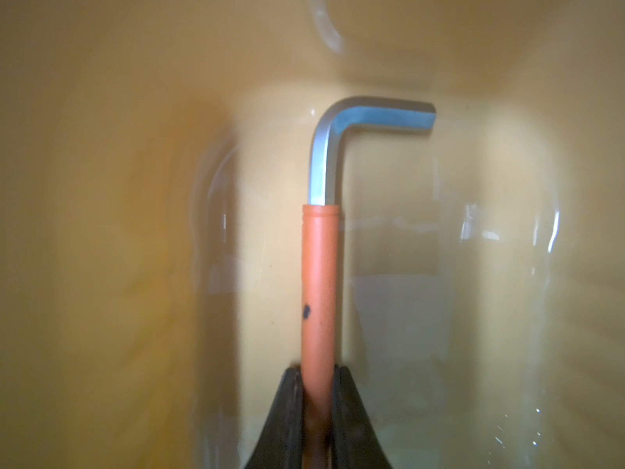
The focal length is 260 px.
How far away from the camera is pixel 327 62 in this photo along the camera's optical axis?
79 millimetres

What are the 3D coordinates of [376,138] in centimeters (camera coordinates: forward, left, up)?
(8.7, -2.1, 3.0)

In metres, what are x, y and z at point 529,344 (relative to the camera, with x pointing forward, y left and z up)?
(0.104, -0.085, -0.040)

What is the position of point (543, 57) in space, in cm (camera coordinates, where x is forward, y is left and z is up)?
(8.1, -7.2, 5.1)

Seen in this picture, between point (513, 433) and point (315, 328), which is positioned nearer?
point (315, 328)

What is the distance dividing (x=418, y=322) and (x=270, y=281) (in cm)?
5.5

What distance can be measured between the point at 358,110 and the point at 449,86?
0.04 m

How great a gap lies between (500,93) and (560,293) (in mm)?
71

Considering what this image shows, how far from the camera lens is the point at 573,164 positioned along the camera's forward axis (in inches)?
3.57

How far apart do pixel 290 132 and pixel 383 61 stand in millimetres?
36

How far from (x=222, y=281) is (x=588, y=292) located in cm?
12.7

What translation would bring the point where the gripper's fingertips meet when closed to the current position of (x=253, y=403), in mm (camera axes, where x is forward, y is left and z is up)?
(-1, 21, -6)

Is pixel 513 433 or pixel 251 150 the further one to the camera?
pixel 513 433

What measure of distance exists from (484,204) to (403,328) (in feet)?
0.17

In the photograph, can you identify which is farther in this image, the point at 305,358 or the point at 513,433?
the point at 513,433

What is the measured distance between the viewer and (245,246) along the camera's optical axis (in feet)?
0.29

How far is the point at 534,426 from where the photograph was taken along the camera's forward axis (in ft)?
0.35

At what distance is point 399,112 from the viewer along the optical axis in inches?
3.29

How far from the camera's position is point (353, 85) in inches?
3.33

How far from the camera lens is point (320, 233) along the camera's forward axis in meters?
0.08

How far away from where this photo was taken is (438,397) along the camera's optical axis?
102mm

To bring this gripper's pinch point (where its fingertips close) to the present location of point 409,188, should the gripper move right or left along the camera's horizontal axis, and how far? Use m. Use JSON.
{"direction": "right", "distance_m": 0.033}

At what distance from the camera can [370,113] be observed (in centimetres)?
8.1

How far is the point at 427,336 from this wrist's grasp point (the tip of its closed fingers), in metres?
0.04

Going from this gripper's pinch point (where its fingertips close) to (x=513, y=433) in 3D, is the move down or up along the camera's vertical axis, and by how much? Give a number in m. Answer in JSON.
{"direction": "down", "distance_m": 0.025}
